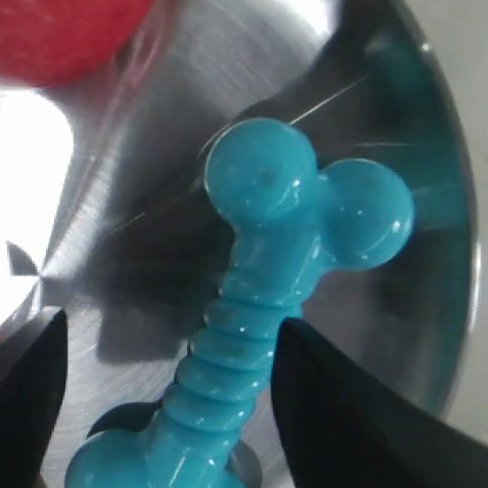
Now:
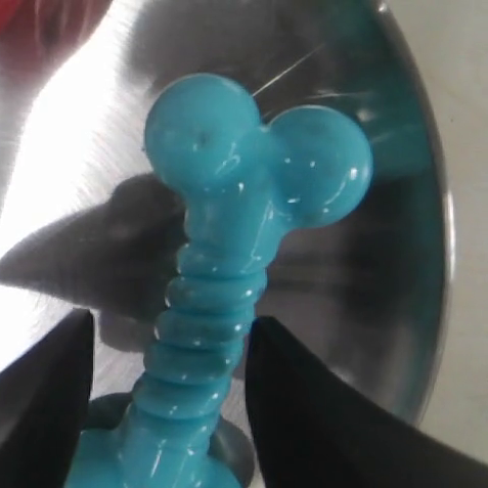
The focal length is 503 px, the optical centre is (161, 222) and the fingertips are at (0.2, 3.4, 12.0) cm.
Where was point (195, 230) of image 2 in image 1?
[242, 259]
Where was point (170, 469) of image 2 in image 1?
[190, 475]
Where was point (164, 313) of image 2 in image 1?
[202, 331]
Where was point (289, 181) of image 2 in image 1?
[336, 225]
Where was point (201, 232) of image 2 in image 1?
[247, 262]
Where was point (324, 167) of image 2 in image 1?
[370, 217]
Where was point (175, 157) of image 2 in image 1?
[234, 191]
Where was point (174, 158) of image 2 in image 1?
[232, 192]
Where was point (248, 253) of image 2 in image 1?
[289, 286]
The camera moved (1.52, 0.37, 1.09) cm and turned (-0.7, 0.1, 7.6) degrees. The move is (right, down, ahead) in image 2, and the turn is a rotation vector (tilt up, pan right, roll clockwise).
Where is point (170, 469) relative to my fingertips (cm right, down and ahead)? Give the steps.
In image 1: (190, 475)
Lens distortion: small
With the camera's turn undone = (190, 475) rotated by (0.7, -0.1, -7.6) degrees = (222, 461)
Parallax in x = 222 - 170 = 52 px
Pixels from centre = 222 - 161 = 61 px
Depth = (focal length × move right - pixels from centre × move ahead) / parallax = (503 × 1.52 - 61 × 1.09) / 52 = (764.56 - 66.49) / 52 = 698.07 / 52 = 13.4 cm
Right of the camera = (x - centre x) × depth / focal length = (170 - 161) × 13.4 / 503 = 0.2 cm
Down from the camera = (y - centre y) × depth / focal length = (469 - 222) × 13.4 / 503 = 6.6 cm
Offset = (right, down, depth) - fingertips = (0.2, 6.6, 13.4) - (0.2, 3.4, 12.0) = (0.0, 3.2, 1.4) cm
Between the fingers? no
